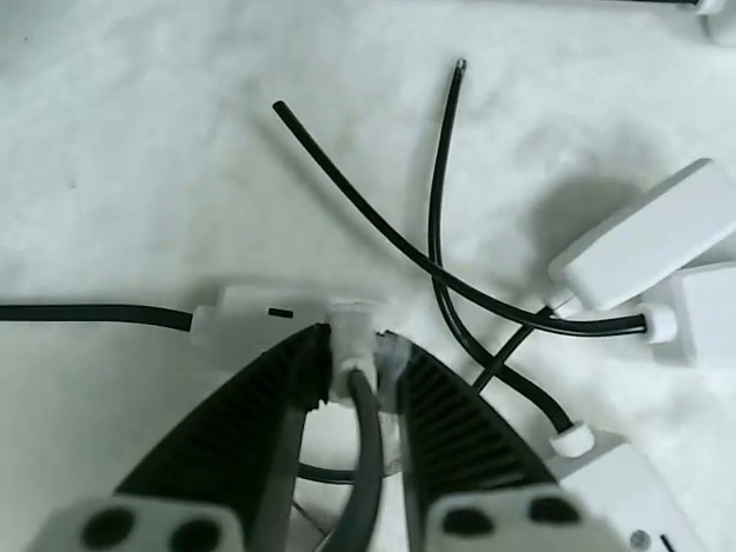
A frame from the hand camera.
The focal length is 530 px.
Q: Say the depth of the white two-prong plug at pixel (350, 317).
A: 13.5 cm
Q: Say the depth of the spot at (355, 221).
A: 16.6 cm
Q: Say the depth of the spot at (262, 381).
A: 11.3 cm
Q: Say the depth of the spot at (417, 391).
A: 11.3 cm
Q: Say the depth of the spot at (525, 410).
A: 16.1 cm
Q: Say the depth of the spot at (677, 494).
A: 15.9 cm
